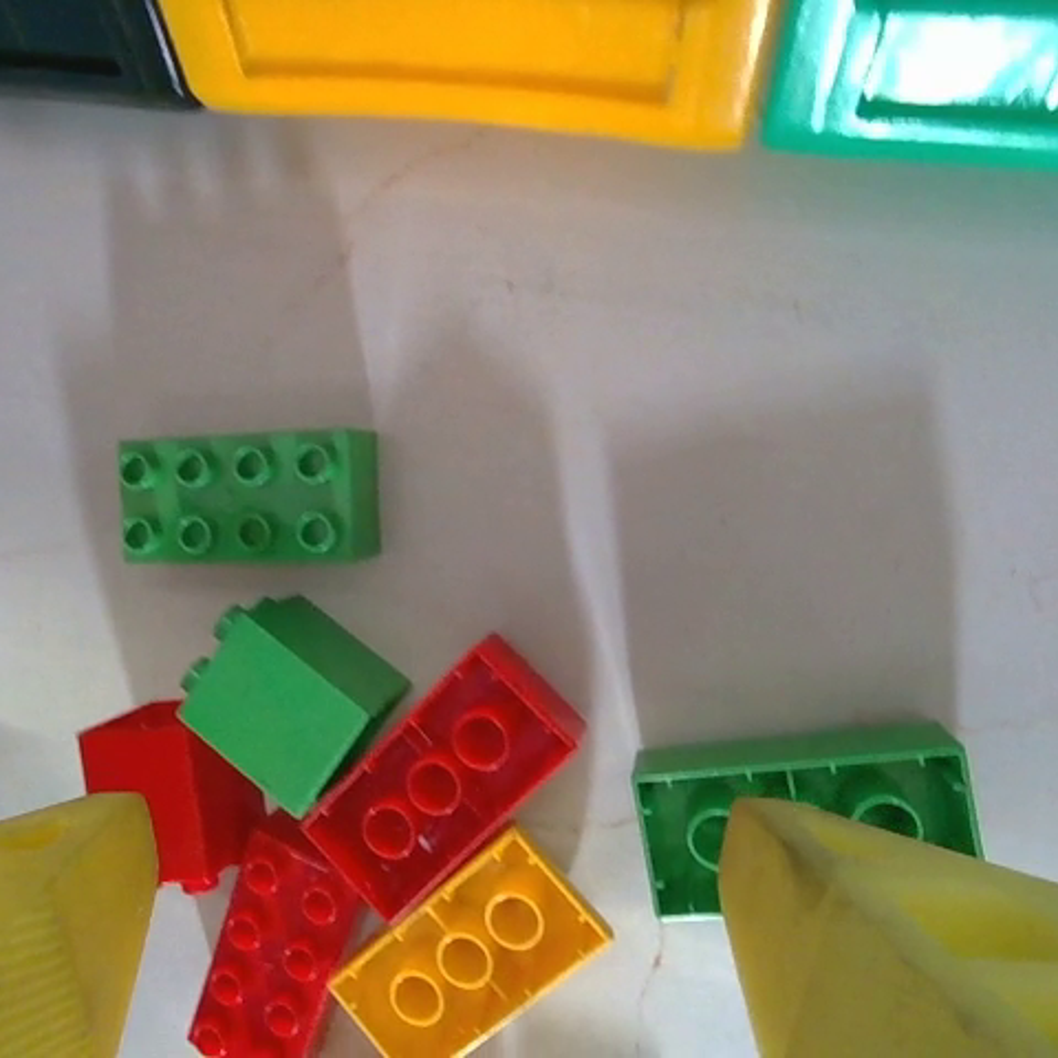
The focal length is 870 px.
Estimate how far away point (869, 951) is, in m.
0.066
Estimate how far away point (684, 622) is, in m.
0.200
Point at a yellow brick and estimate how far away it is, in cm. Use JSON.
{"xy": [503, 931], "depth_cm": 19.6}
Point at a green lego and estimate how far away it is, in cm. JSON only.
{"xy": [287, 699], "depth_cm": 19.6}
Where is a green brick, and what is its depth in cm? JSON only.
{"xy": [292, 494], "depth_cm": 20.5}
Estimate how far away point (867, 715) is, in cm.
19.0
